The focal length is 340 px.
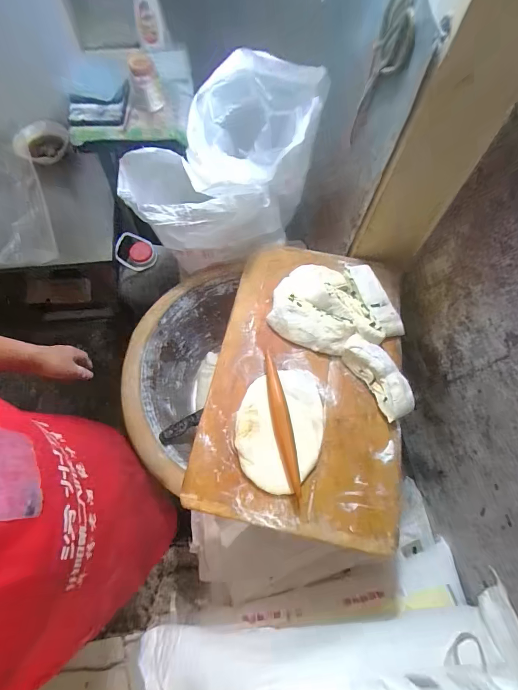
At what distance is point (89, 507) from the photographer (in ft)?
1.281

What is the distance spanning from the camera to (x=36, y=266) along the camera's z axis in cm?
104.3

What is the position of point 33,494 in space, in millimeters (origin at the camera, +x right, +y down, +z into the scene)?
(-190, 126, 285)

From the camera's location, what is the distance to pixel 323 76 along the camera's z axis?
0.704 m

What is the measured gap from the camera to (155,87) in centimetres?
81.5

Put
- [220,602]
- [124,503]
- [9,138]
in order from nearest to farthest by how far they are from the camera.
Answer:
[124,503] < [220,602] < [9,138]

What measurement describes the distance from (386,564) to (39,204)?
146.6cm

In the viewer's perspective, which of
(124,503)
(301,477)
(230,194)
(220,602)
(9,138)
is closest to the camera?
(124,503)

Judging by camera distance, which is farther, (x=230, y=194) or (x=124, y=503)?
(x=230, y=194)

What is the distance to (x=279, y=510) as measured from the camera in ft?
2.015

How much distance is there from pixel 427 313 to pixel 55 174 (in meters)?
1.166

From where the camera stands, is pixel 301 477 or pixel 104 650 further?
pixel 104 650

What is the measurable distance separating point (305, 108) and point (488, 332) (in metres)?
0.566

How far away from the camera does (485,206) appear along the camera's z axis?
0.582 m

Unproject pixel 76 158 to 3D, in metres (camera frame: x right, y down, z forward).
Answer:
(-0.532, -0.545, 0.985)

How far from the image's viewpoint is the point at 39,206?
1147 millimetres

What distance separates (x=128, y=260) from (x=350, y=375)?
0.877 m

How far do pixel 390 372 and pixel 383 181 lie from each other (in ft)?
1.317

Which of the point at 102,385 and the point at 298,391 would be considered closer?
the point at 298,391

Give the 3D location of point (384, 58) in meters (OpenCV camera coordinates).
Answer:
(0.223, -0.511, 0.602)

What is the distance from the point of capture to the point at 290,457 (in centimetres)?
64.8

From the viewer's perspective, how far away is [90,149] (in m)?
0.935

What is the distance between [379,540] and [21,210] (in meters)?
1.410
